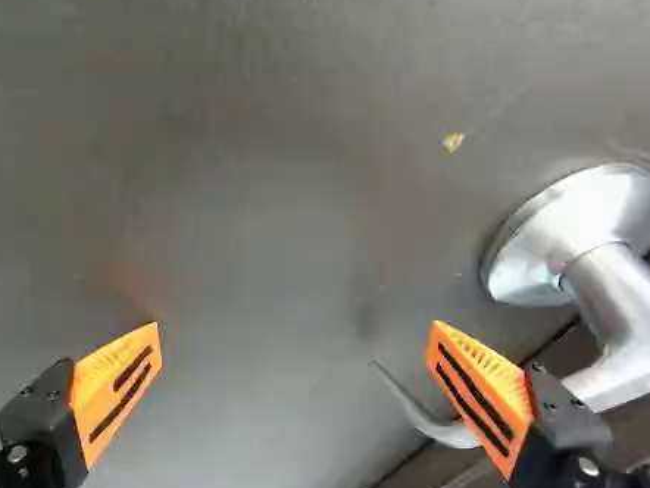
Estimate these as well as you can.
The z-distance from the camera to the surface at [362, 266] is 17.2 cm.
The depth of the surface at [447, 91] is 12.8 cm.
The camera depth at the surface at [444, 302] is 20.3 cm.
The z-distance from the camera to the surface at [203, 250] is 14.6 cm.
